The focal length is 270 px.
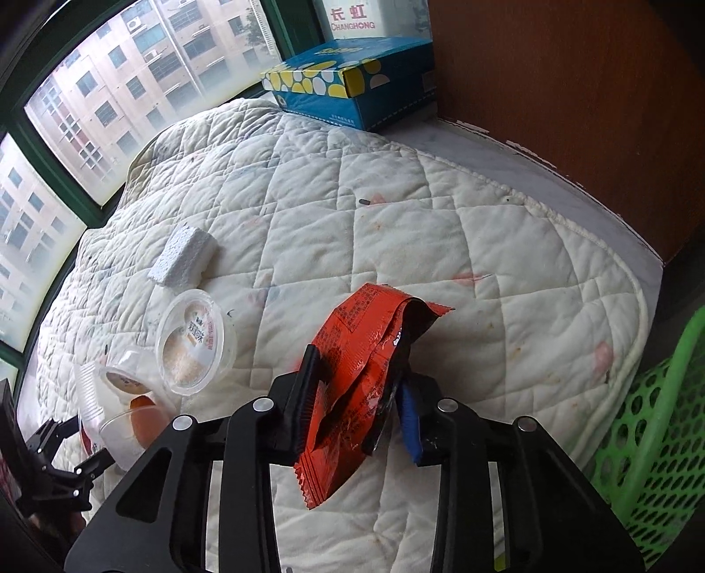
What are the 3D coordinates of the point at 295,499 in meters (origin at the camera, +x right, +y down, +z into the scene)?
(-0.034, 0.124, 0.118)

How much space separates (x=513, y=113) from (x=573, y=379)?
0.750 ft

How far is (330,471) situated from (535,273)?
16.2cm

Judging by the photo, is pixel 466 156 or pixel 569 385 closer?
pixel 569 385

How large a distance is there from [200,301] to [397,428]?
143 millimetres

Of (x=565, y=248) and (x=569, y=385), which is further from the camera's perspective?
(x=565, y=248)

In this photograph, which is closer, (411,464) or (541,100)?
(411,464)

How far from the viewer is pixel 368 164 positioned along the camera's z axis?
233 millimetres

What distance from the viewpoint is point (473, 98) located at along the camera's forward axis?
208mm

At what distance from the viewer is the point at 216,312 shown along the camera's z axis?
148 mm

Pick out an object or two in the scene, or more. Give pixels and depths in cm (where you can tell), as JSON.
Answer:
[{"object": "crumpled red snack wrapper", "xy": [357, 353], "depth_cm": 10.7}, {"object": "blue tissue box", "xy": [348, 84], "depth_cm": 21.0}, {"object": "green perforated basket", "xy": [652, 441]}]

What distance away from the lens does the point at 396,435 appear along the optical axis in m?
0.126

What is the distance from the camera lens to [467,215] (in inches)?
7.16

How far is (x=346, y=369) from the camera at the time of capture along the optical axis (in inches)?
4.14

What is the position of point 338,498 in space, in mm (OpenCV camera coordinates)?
(-9, 117, 115)

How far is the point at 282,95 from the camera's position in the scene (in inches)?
12.47

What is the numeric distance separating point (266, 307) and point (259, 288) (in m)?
0.019

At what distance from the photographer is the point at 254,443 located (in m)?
0.060
